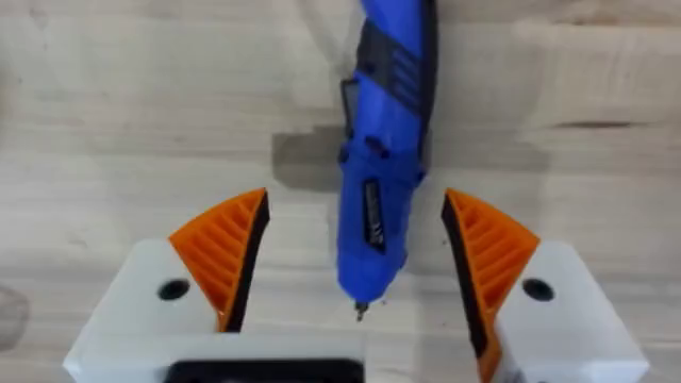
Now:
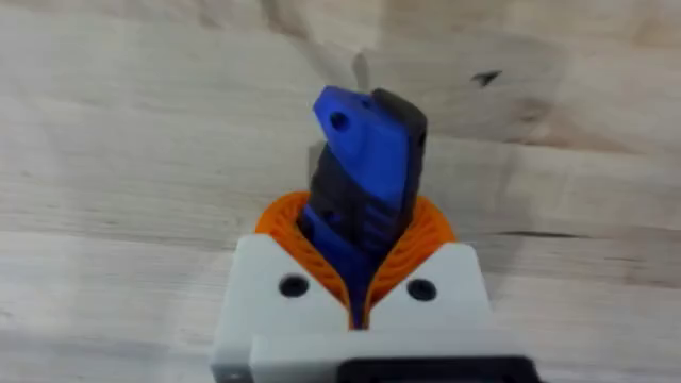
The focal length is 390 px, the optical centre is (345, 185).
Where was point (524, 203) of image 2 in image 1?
[577, 91]
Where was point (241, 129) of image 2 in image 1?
[293, 31]
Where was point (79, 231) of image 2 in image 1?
[145, 151]
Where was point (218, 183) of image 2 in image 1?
[273, 91]
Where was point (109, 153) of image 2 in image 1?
[171, 67]
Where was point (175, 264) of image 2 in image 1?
[233, 181]
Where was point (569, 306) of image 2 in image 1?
[632, 207]
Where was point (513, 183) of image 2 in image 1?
[565, 69]
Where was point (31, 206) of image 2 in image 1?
[102, 128]
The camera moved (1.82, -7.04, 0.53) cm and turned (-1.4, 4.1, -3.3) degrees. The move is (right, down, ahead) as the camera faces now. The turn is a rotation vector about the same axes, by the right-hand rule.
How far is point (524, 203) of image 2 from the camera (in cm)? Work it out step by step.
Same point in image 1: (577, 91)
Lens distortion: small
With the camera's turn undone = (577, 91) rotated by (1.4, -4.1, 3.3) degrees = (547, 97)
Shift in y = 97 - 203 = -106 px
Pixels from centre = 97 - 185 = -88 px
Depth = (focal length · move down - pixels from centre · move ahead) / shift = (390 · (-7.04) - (-88) · 0.53) / (-106) = (-2745.6 - (-46.64)) / (-106) = -2698.96 / (-106) = 25.5 cm
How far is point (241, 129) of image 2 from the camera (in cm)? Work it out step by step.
Same point in image 1: (293, 31)
Lens distortion: small
With the camera's turn undone = (293, 31) rotated by (1.4, -4.1, 3.3) degrees = (273, 14)
Shift in y = 14 - 129 = -115 px
Pixels from centre = 14 - 185 = -171 px
Depth = (focal length · move down - pixels from centre · move ahead) / shift = (390 · (-7.04) - (-171) · 0.53) / (-115) = (-2745.6 - (-90.63)) / (-115) = -2654.97 / (-115) = 23.1 cm
